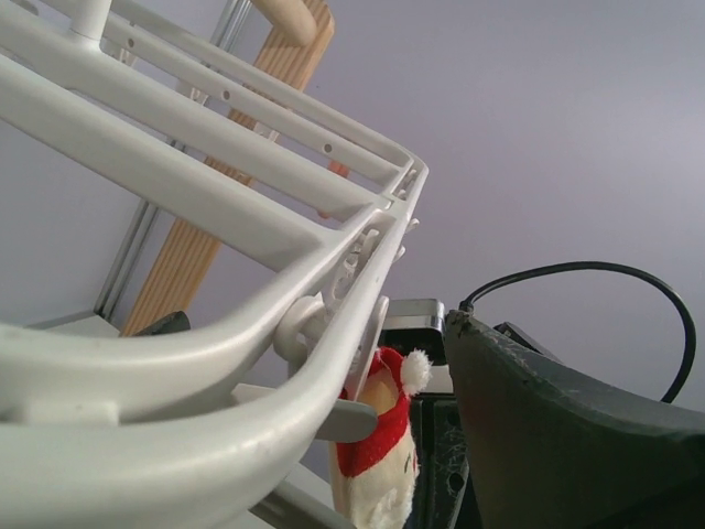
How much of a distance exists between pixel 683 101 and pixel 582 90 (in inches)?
5.43

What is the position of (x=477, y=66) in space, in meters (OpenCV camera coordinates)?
(0.193, -0.308, 0.747)

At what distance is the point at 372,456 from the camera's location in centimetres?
16.2

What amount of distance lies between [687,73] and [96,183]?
2.975 feet

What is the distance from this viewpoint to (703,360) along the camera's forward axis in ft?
2.454

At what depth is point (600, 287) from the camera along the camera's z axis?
2.523 feet

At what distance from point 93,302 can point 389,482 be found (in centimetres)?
89.0

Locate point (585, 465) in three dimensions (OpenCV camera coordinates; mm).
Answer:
(34, 30, 72)

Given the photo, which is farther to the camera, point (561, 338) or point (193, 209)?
point (561, 338)

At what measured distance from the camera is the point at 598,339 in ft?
2.552

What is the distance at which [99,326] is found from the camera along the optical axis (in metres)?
0.852

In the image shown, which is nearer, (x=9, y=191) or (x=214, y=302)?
(x=9, y=191)

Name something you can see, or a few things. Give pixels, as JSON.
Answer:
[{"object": "clip", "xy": [372, 342]}]

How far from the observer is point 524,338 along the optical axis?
35.8 cm

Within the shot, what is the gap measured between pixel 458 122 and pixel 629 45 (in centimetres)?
25.8

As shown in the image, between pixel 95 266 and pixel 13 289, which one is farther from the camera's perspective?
pixel 95 266

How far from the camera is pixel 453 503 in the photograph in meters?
0.248

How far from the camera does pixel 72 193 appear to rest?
704 millimetres
